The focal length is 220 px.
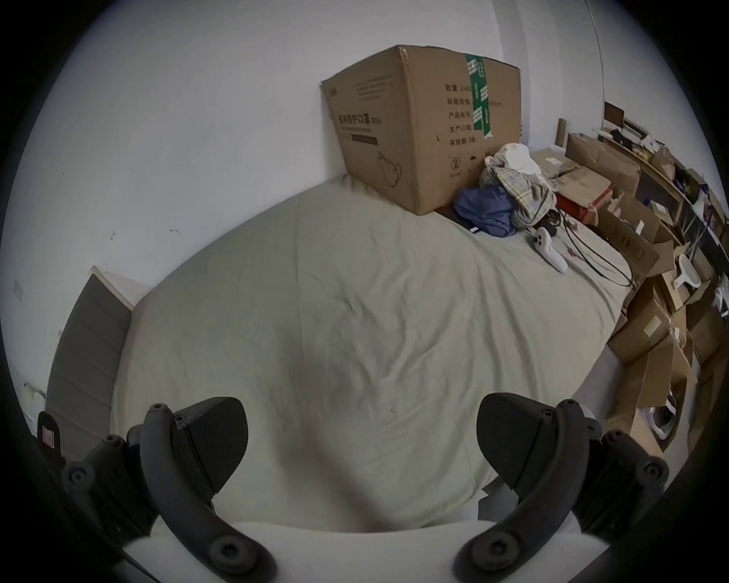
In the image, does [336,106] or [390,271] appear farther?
[336,106]

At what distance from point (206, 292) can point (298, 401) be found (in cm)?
55.3

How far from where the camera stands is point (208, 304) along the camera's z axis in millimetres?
577

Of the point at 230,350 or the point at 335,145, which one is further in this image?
the point at 335,145

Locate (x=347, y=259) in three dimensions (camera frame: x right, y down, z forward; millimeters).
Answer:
(-44, -86, 557)

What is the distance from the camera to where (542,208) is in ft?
1.476

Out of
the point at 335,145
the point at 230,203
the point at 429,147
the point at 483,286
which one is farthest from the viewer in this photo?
the point at 335,145

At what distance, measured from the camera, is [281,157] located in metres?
0.833

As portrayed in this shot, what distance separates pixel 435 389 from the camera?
31.8 centimetres

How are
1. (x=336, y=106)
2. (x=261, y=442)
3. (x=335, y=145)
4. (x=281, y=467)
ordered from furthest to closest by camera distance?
(x=335, y=145) > (x=336, y=106) > (x=261, y=442) > (x=281, y=467)

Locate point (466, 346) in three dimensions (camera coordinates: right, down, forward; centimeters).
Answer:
(18.1, 9.6, 35.1)

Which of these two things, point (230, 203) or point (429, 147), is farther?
point (230, 203)

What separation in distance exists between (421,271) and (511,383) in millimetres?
302

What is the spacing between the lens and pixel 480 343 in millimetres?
347

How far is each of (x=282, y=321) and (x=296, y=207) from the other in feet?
1.922

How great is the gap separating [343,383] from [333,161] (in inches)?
40.42

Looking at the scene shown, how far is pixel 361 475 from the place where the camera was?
25.1cm

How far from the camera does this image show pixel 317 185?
984mm

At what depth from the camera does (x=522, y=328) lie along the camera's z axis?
339mm

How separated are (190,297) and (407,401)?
0.805 m

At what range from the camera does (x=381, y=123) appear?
1.700ft

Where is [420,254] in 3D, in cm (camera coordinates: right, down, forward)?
(13.6, -9.2, 51.3)

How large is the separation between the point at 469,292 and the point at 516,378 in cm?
20.1
